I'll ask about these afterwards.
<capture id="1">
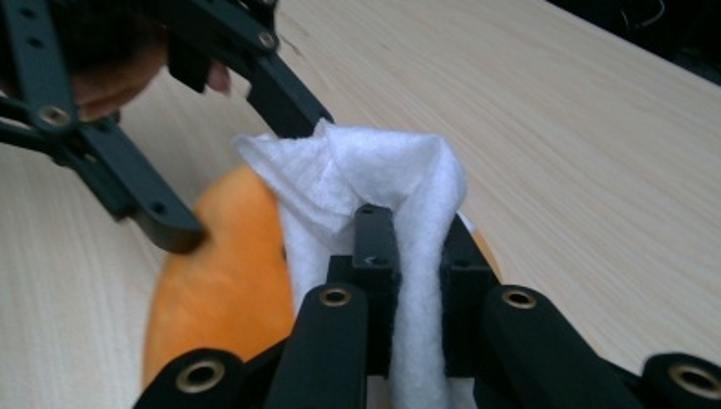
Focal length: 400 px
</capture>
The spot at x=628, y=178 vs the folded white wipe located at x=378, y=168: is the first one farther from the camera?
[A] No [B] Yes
B
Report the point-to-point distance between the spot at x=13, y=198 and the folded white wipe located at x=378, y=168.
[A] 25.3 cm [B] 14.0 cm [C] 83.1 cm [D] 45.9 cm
A
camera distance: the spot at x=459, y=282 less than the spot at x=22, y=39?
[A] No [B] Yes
B
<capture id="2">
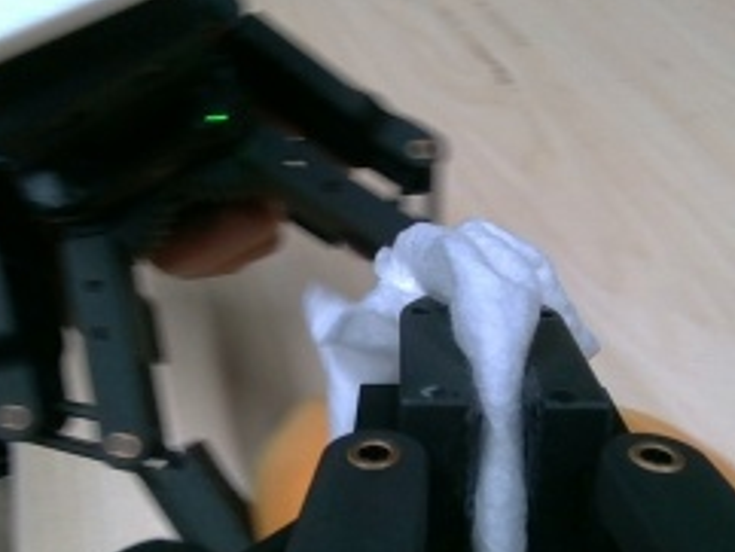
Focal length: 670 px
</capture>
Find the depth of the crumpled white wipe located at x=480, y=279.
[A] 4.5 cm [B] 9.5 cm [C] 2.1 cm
B
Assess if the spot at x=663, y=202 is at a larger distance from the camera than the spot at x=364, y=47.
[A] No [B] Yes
A
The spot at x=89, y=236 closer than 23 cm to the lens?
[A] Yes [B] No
A
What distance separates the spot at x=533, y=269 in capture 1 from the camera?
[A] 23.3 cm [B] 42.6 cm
A
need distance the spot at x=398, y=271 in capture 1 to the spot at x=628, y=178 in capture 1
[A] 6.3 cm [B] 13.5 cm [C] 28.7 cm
C
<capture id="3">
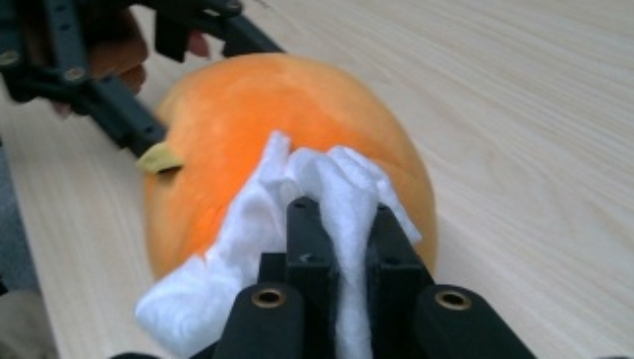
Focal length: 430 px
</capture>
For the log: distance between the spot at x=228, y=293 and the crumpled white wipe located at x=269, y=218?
2.2 cm.
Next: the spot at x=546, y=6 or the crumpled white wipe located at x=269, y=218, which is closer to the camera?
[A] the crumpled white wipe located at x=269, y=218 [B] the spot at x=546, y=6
A
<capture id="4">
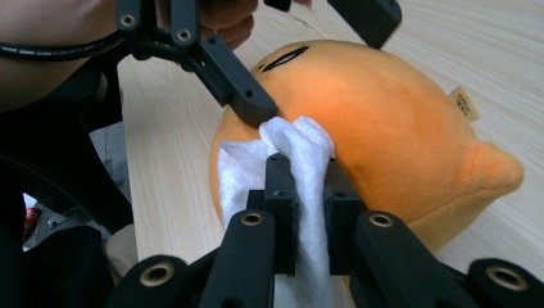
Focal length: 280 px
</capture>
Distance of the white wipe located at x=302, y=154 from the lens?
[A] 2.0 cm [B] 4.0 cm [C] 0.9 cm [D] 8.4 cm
D
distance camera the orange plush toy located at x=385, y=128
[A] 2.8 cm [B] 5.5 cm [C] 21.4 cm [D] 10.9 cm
D
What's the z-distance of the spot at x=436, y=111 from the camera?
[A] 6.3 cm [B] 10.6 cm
B
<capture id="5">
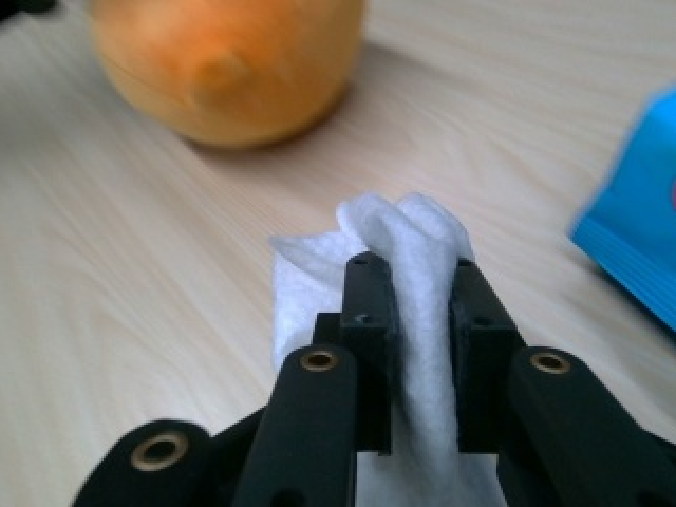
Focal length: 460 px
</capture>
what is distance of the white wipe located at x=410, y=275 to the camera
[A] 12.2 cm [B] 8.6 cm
B
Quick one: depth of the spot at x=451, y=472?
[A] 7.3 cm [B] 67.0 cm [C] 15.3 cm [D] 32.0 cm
A
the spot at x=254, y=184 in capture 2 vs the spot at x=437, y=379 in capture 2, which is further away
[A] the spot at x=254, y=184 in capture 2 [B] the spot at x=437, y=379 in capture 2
A
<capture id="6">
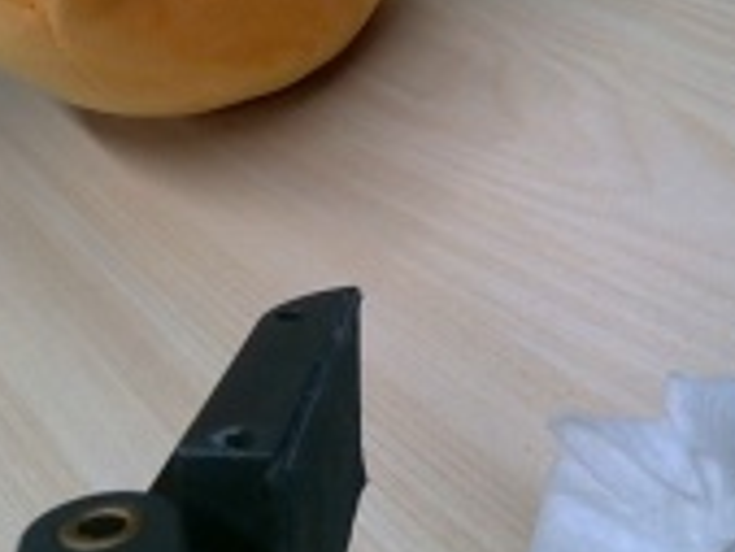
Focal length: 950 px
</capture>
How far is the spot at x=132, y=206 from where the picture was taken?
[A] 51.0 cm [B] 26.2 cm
B
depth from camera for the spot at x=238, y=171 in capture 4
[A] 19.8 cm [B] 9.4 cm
B
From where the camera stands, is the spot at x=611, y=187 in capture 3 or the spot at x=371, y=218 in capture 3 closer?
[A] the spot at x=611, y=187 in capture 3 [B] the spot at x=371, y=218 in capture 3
B
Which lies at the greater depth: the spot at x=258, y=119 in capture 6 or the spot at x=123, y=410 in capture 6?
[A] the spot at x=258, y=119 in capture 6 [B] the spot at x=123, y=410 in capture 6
A
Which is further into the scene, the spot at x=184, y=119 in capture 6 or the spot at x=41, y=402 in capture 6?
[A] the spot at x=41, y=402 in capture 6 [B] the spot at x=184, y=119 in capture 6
B
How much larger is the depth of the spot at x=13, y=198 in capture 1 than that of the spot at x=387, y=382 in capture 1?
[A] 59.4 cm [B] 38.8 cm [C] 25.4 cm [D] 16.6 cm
D
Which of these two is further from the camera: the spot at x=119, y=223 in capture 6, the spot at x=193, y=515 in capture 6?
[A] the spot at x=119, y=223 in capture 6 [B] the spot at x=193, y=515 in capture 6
A
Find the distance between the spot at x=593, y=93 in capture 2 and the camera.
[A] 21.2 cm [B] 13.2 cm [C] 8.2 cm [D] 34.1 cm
D
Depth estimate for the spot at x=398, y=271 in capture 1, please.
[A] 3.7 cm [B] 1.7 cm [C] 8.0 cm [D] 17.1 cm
C
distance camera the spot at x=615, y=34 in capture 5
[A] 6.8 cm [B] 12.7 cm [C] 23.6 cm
C
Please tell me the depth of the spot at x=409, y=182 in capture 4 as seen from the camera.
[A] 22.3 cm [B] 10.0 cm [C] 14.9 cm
B
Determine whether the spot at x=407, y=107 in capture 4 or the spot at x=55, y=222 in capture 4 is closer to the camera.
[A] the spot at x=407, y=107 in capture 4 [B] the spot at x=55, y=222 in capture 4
A
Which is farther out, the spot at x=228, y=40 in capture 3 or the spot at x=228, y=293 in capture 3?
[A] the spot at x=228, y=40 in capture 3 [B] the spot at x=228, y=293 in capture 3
A
